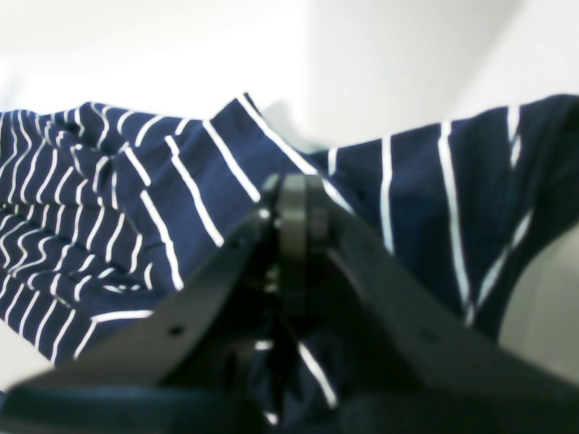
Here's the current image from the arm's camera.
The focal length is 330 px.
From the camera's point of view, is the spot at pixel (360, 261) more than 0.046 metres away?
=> yes
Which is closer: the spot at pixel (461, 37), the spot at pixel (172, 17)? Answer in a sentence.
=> The spot at pixel (461, 37) is closer.
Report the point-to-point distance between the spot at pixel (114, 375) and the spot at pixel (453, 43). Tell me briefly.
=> Around 0.195 metres.
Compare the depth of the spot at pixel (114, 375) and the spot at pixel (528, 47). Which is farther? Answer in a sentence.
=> The spot at pixel (528, 47) is more distant.
